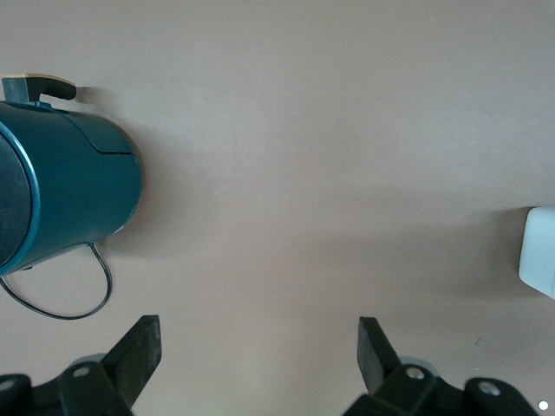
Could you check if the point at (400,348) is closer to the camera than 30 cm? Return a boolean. false
